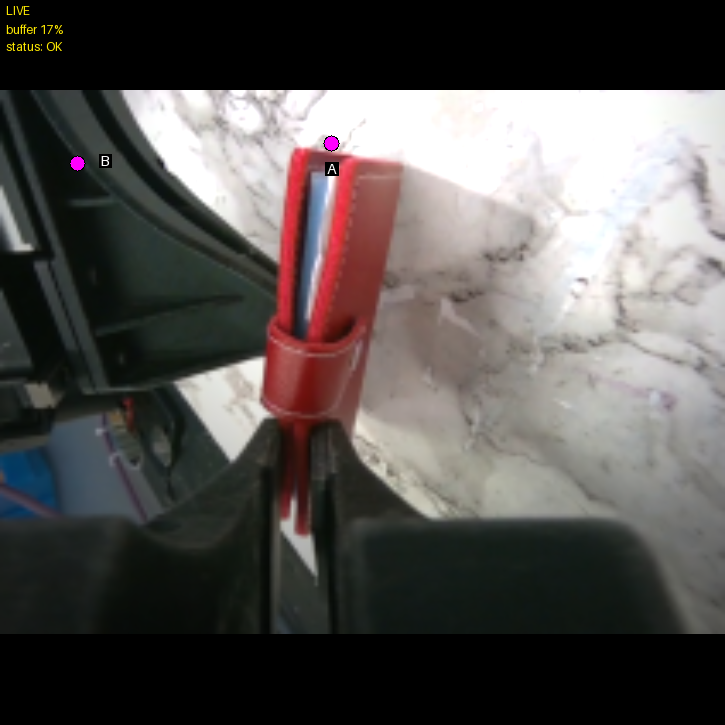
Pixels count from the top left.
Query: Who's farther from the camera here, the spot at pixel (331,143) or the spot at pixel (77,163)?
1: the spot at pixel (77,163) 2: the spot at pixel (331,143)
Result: 2
